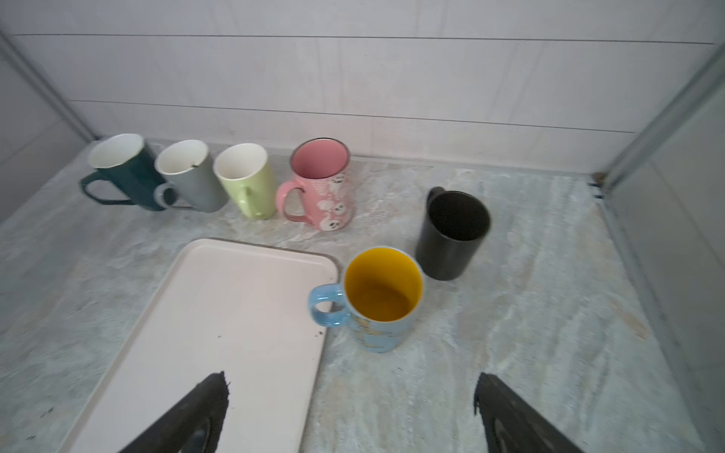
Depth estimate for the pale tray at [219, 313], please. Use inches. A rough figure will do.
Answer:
approximately 15 inches
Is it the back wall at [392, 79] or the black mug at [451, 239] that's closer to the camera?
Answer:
the black mug
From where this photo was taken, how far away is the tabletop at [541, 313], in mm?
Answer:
approximately 352 millimetres
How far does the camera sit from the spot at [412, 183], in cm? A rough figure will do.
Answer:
approximately 50 centimetres
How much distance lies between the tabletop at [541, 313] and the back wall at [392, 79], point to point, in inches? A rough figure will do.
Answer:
approximately 17 inches
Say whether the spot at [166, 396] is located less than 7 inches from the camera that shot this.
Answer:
nope
